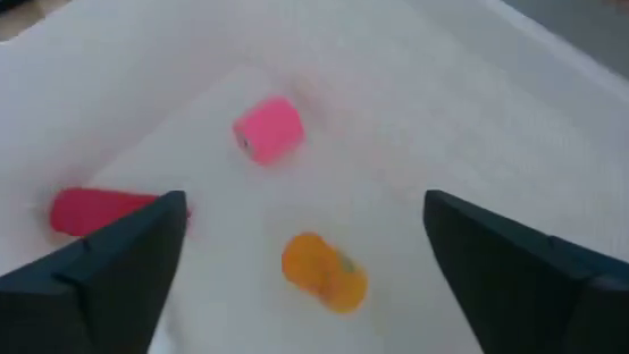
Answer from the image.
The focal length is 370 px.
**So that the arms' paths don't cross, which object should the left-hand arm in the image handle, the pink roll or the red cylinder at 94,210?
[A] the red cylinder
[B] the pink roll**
A

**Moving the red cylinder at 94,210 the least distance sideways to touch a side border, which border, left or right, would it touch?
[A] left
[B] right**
A

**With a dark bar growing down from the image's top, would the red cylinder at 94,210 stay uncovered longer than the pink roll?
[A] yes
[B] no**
A

